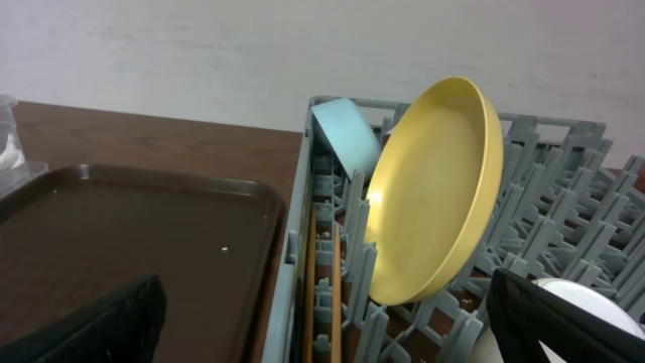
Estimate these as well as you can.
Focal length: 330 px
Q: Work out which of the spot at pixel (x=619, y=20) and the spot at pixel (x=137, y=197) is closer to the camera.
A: The spot at pixel (x=137, y=197)
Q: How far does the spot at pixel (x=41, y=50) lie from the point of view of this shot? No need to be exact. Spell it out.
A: Five hundred eighty-one millimetres
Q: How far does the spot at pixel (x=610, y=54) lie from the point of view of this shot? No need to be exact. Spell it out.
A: Five hundred twenty millimetres
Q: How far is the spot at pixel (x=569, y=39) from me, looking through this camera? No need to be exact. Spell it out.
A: Five hundred fifteen millimetres
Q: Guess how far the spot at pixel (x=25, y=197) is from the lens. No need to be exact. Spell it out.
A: Three hundred seventy-one millimetres
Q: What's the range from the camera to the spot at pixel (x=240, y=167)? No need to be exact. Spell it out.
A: Four hundred eighty-five millimetres
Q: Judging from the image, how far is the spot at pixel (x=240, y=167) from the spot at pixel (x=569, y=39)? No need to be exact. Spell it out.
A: Five hundred fifty-five millimetres
